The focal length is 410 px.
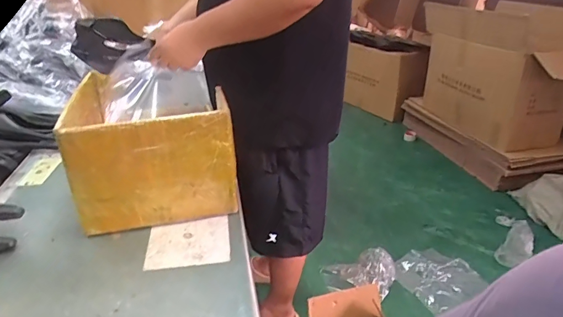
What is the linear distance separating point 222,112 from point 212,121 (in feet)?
0.08

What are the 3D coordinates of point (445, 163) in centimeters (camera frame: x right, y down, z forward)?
(110.1, 3.1, 273.8)

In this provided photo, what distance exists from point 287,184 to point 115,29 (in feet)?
1.87

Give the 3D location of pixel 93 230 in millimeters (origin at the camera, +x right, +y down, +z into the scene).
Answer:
(-355, 136, 771)

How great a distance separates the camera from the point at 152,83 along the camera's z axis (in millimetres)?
959

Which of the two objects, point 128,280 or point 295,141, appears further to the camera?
point 295,141

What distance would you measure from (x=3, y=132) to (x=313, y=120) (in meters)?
0.82

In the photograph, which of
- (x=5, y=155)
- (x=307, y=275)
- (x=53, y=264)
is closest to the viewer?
(x=53, y=264)

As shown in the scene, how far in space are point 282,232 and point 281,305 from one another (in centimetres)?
41.2

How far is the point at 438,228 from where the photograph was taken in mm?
2123

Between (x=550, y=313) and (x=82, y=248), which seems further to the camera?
(x=82, y=248)

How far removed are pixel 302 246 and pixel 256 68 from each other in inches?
22.20

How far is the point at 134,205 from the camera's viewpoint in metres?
0.77

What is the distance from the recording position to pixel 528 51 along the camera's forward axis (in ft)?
6.30

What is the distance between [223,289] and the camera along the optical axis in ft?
2.16

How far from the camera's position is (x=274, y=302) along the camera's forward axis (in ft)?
4.76

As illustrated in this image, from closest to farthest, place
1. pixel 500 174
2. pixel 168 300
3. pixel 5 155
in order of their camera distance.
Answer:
1. pixel 168 300
2. pixel 5 155
3. pixel 500 174

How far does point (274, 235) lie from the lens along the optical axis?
1.19 m

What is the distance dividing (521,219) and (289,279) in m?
1.40

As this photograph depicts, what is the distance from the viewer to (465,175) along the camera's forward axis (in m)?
2.47

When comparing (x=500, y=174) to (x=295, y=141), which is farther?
(x=500, y=174)

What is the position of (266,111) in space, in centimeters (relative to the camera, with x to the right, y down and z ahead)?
(-3.5, -11.2, 98.2)

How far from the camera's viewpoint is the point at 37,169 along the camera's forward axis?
1014 mm
